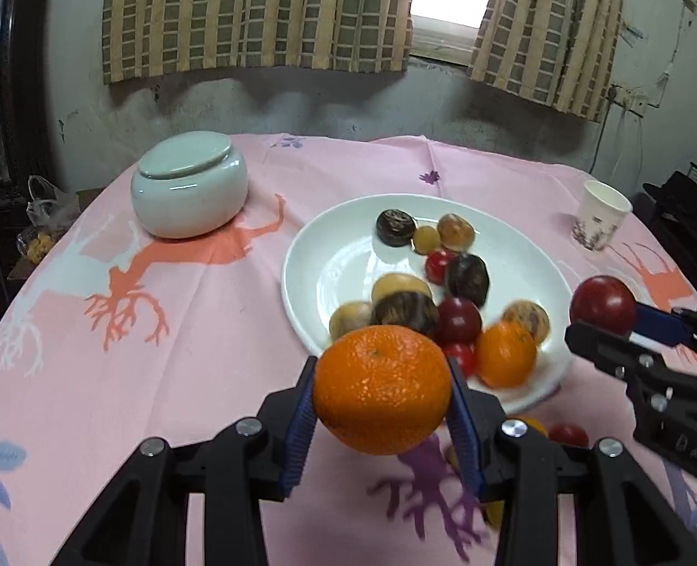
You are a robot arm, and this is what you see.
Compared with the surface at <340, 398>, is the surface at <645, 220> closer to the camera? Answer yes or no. no
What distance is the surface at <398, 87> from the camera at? 83.6 cm.
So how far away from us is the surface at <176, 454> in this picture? Roughly 7.2 cm from the viewpoint.
